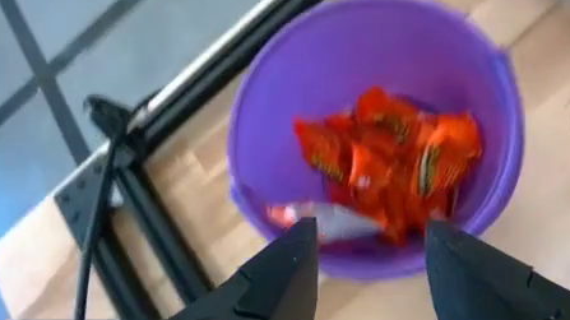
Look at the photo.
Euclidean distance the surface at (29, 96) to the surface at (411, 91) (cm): 188.2
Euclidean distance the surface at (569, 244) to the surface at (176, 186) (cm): 30.9
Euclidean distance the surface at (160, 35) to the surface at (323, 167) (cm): 148.3
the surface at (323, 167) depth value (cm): 27.1
